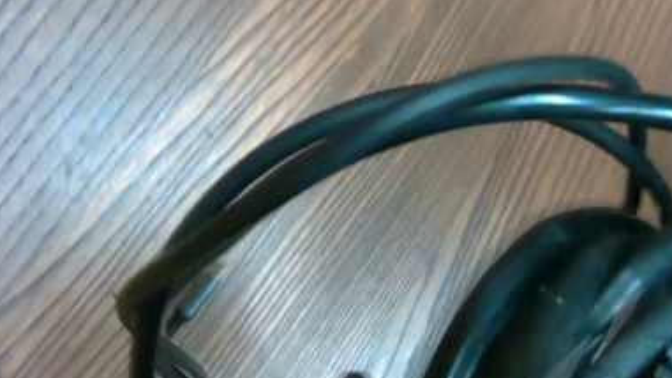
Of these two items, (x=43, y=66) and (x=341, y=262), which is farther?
(x=341, y=262)

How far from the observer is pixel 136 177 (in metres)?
0.291

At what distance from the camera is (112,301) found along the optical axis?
0.930 feet

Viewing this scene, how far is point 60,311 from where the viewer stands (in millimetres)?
276

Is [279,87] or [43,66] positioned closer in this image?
[43,66]

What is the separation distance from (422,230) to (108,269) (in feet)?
0.544

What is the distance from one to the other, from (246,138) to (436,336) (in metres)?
0.157

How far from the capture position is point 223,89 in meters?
0.308

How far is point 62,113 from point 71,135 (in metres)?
0.010

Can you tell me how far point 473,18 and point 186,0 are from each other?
172 mm

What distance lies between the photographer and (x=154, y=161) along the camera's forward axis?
0.294 meters

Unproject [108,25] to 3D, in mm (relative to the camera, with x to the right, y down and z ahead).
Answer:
(-108, -78, 294)

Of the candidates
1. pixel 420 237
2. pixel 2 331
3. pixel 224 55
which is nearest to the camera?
pixel 2 331

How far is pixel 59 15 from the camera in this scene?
0.287 meters

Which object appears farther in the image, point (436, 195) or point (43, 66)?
point (436, 195)

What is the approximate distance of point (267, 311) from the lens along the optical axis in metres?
0.304

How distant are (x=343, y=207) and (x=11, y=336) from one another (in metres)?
0.164

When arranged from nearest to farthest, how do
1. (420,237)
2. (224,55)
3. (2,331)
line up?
(2,331) < (224,55) < (420,237)

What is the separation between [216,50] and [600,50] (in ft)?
0.870

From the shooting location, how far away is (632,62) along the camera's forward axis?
0.401m

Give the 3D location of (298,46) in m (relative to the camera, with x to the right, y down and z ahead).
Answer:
(-0.019, -0.078, 0.322)

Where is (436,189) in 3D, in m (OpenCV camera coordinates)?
(0.061, 0.001, 0.341)

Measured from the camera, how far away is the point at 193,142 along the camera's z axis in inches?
11.84
